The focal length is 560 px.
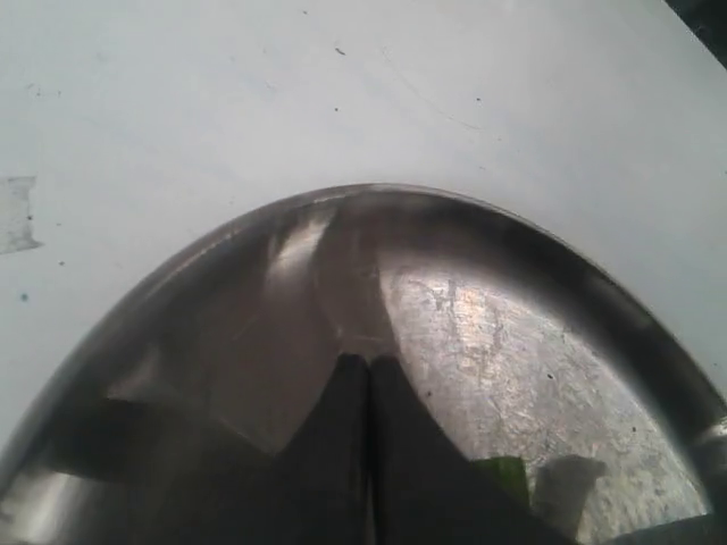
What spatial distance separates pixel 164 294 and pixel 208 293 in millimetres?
10

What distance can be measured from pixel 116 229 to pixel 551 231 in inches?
6.60

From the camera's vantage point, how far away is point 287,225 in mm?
154

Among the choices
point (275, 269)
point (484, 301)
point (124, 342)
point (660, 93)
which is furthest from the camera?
point (660, 93)

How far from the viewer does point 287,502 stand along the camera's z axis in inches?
2.64

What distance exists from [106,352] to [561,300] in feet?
0.479

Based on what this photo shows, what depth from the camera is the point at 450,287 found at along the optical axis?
177 millimetres

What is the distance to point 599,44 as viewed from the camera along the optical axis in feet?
1.255

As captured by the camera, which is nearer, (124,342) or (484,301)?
(124,342)

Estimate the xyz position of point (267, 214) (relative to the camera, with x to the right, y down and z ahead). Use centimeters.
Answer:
(-2.6, -0.9, 15.3)

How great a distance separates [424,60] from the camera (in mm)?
251

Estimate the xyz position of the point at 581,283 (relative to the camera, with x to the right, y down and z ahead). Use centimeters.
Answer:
(7.7, 1.3, 19.9)

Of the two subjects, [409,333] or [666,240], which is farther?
[666,240]

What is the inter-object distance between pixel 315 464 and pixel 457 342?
3.90 inches

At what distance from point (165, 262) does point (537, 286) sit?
12.3cm

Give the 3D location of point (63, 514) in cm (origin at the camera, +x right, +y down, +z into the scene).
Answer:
(-5.3, 4.8, 10.0)

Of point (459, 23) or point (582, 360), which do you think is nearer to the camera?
point (582, 360)

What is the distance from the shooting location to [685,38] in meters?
0.516

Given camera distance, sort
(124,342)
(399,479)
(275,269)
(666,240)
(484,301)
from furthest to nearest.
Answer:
(666,240), (484,301), (275,269), (124,342), (399,479)

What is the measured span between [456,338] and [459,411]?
0.022m

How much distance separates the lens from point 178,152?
0.155m

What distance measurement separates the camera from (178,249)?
0.140 m

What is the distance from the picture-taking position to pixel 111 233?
133 mm
